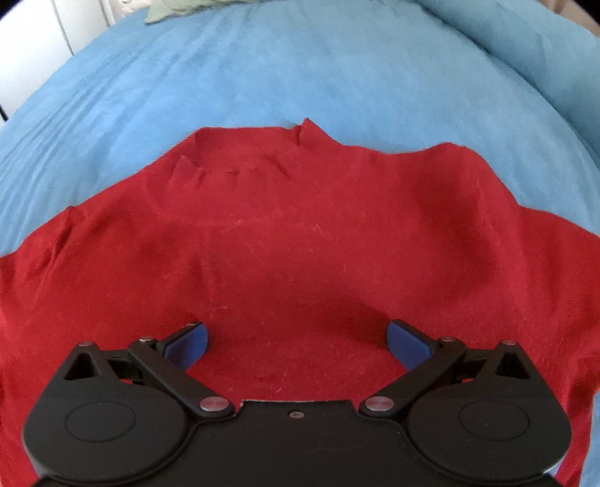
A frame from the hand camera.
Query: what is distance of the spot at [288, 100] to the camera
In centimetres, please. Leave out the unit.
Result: 25.2
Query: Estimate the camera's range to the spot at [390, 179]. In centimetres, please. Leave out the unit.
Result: 17.4
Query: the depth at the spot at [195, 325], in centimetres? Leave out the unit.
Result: 12.3
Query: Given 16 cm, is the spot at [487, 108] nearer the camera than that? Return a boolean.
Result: false
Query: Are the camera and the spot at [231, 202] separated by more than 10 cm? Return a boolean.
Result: true
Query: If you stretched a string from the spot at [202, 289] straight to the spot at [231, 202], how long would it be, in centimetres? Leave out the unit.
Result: 6.3
